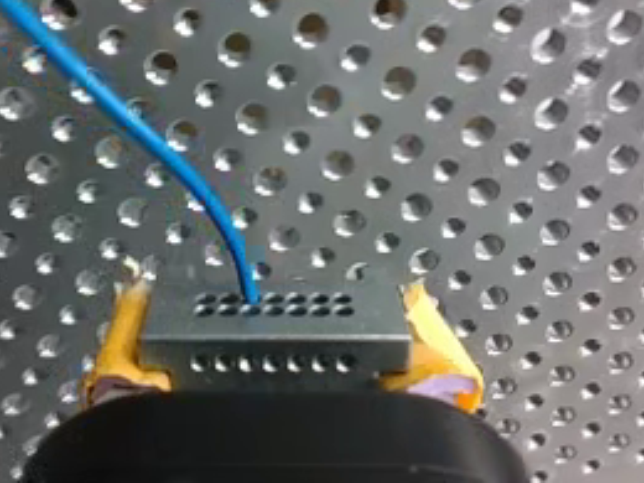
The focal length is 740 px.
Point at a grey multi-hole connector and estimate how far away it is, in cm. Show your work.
Position in the image: (323, 338)
Edge pixels: (142, 338), (409, 338)
Span in pixels = 409 - 142 = 267 px
Actual span ≈ 4.0 cm
Distance from the camera = focal length · actual span / span in pixels = 740 · 4.0 / 267 = 11.1 cm
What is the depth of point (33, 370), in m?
0.248
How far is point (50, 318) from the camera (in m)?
0.234
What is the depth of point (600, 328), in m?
0.249
